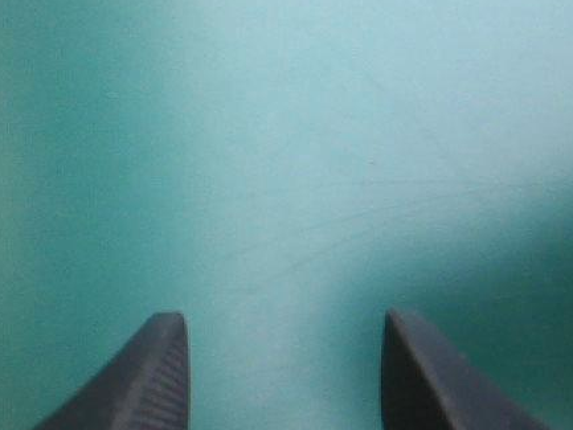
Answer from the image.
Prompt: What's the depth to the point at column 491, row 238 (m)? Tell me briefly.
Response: 0.33 metres or so.

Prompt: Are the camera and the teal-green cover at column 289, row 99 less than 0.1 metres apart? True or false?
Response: False

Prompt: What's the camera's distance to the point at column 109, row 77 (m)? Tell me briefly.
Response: 0.35 metres or so.

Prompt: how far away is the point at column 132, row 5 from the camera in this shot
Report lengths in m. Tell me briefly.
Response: Estimated at 0.37 metres.

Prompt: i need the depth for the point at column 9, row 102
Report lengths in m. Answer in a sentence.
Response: The point at column 9, row 102 sits about 0.34 metres away.

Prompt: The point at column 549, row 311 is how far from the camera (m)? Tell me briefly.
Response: Somewhere near 0.32 metres.

